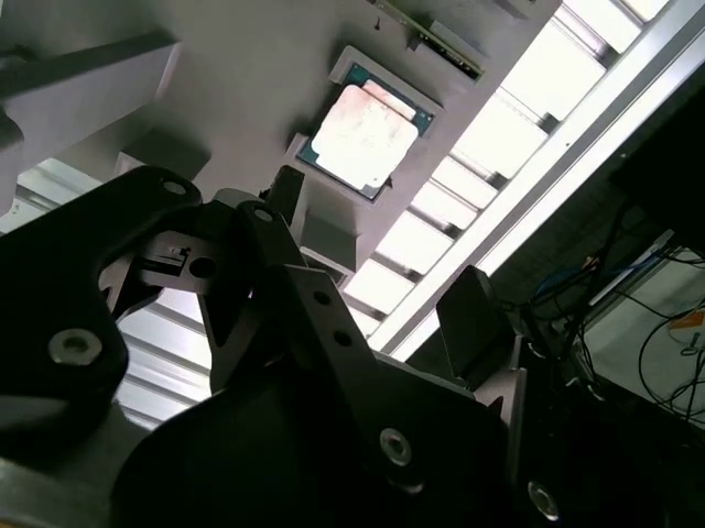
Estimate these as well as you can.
Which is further into the scene, the cpu at 364,134 or point 361,411? Use a full sentence. -> Checking the cpu at 364,134 against point 361,411, the farther from the camera turns out to be the cpu at 364,134.
Measure how far point 517,448 and the cpu at 364,134 are from each other. Measure in mm. Use a full sentence. -> From point 517,448 to the cpu at 364,134 it is 169 millimeters.
Measure how much further back point 596,123 is relative to point 136,252. Measure in mm. Use a full sentence. -> The range offset of point 596,123 beyond point 136,252 is 143 millimeters.
Camera distance of point 303,143 in mm? Use a full sentence. -> The camera sees point 303,143 at a depth of 220 millimeters.
How far away does point 252,69 sit from the point where this was shot in mm? Use a full sentence. -> From where the picture was taken, point 252,69 is about 213 millimeters away.
How far away from the viewer does point 517,448 sit in mm? Use a full sentence. -> The distance between the lens and point 517,448 is 77 millimeters.
